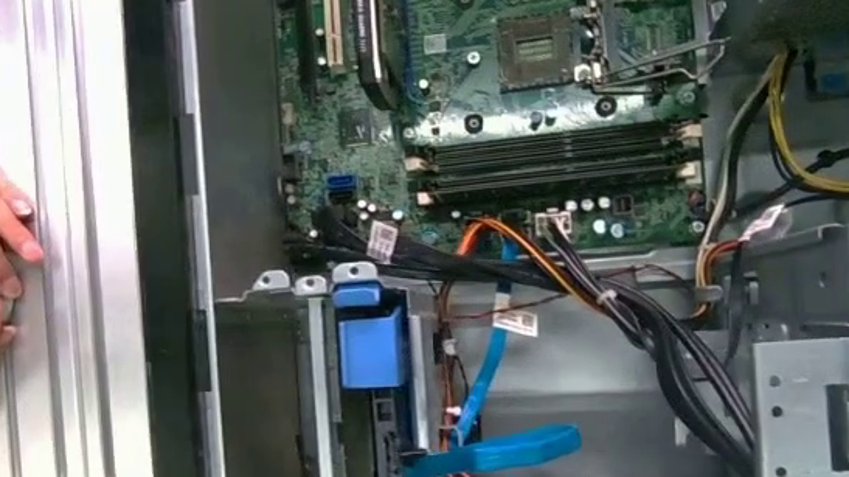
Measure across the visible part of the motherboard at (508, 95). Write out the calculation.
Actual size ≈ 25.0 cm
Edges: (281, 95), (703, 95)
Size in the image = 703 - 281 = 422 px
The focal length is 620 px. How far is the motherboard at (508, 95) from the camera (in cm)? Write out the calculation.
Distance from the camera = focal length * actual size / size in the image = 620 * 25.0 / 422 = 36.7 cm
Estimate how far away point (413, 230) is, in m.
0.375
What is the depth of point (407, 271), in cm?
31.7
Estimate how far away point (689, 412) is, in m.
0.247
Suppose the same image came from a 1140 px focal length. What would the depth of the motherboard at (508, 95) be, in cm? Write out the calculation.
Distance from the camera = focal length * actual size / size in the image = 1140 * 25.0 / 422 = 67.5 cm
